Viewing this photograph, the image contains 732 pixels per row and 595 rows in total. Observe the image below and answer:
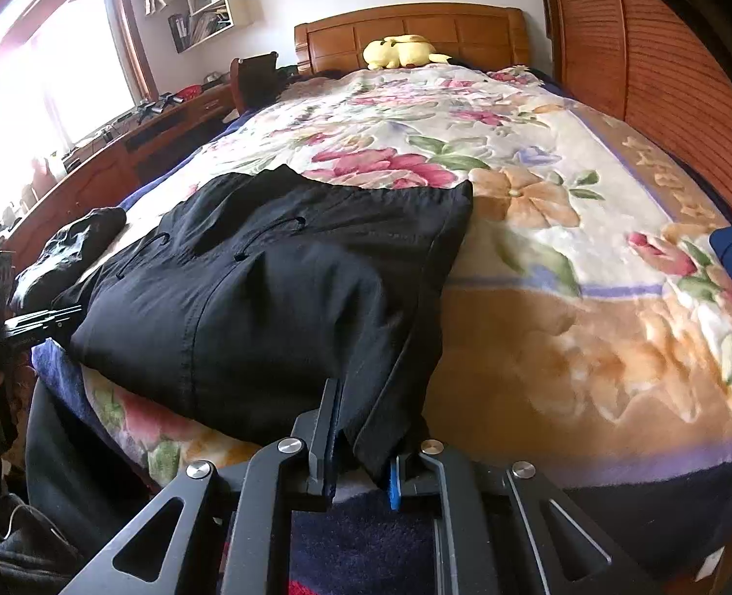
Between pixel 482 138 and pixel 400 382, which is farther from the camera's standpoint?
pixel 482 138

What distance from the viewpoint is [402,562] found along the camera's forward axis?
0.093 metres

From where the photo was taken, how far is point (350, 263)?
14.1 centimetres

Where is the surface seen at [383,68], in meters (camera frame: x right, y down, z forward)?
(0.095, -1.261, 1.304)

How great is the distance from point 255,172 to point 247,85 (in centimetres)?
110.4

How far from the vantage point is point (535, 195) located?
32.2 centimetres

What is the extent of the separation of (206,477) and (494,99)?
102.0cm

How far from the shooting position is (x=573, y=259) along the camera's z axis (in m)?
0.229

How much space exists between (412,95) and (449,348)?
106.5 cm

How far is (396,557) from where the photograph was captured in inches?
3.77

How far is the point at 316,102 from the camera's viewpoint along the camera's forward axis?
3.480ft

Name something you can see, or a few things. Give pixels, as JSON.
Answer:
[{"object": "yellow plush toy", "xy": [403, 52]}, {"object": "desk", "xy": [121, 147]}]

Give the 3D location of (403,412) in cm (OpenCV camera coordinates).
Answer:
(1.1, 3.4, 8.5)

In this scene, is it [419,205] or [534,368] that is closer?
[534,368]

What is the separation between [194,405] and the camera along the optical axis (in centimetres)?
13.4

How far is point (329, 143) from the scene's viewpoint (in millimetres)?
562

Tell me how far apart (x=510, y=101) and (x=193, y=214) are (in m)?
0.857

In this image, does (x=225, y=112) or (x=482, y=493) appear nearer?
(x=482, y=493)
